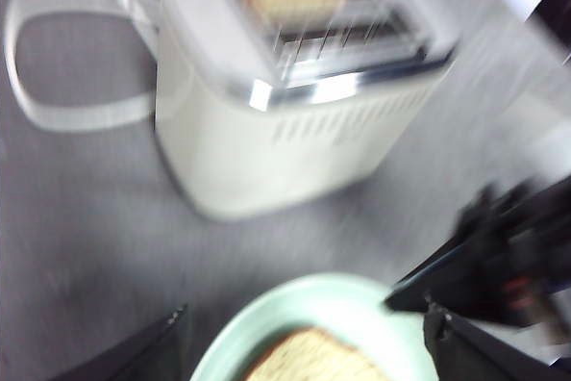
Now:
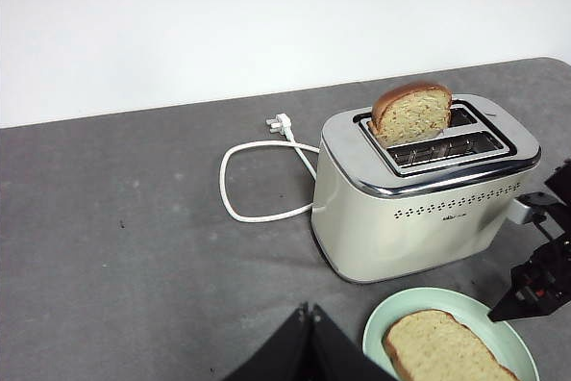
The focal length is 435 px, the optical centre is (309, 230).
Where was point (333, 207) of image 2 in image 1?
[184, 116]
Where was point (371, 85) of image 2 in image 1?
out of view
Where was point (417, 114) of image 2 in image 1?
out of view
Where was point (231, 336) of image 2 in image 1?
[35, 306]
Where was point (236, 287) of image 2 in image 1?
[42, 231]
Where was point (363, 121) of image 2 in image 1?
out of view
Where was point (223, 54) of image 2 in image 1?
out of view
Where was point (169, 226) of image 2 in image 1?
out of view
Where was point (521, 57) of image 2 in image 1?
out of view
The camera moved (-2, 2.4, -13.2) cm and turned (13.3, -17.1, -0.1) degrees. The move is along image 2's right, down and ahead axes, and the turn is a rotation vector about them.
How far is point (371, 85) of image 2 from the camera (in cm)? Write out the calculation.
In image 1: out of view, so can't triangulate
Depth ~ 93.7 cm
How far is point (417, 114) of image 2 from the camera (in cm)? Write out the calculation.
In image 1: out of view, so can't triangulate
Depth ~ 51.5 cm
